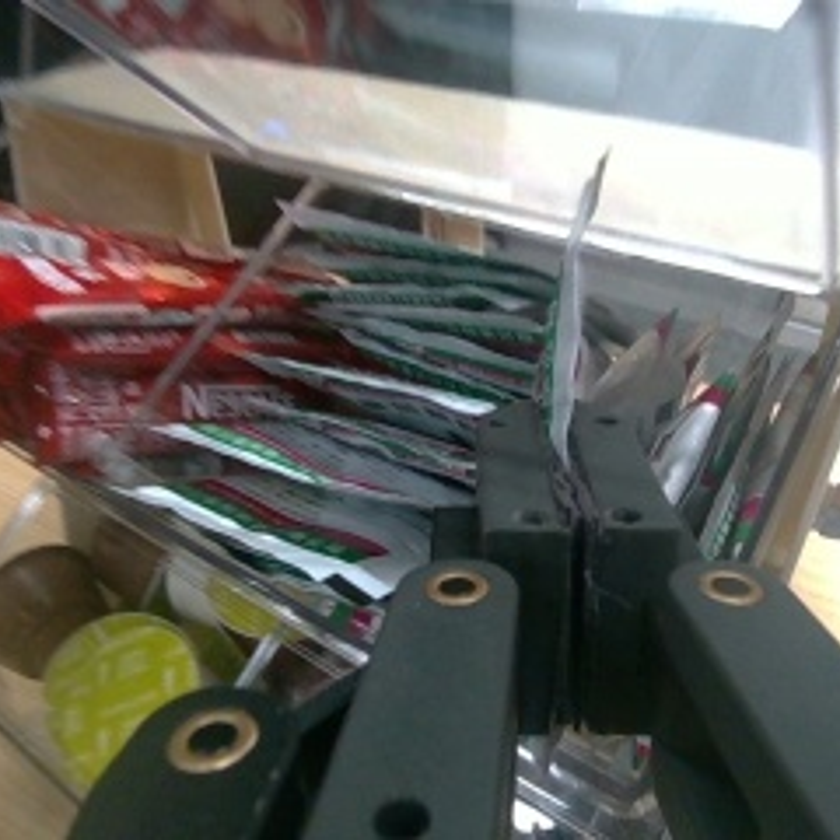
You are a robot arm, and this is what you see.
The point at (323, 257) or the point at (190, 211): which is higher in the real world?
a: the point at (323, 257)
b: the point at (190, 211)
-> a
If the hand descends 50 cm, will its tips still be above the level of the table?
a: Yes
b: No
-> b
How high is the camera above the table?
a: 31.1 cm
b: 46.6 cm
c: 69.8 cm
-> a
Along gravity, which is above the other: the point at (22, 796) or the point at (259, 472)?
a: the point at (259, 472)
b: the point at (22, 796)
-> a
